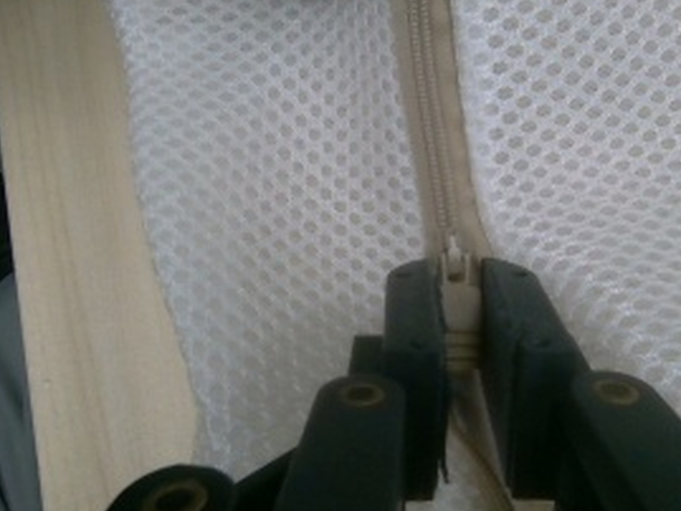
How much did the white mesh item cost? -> Can't tell from a photo.
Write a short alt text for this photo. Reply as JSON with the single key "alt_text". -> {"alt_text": "A dark robot gripper at a beige zipper on white mesh fabric, with pale wood to the left"}
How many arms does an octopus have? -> An octopus has eight arms.
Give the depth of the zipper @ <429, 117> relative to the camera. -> 12.0cm.
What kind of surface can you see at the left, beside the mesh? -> It's a pale, light-coloured wooden surface.
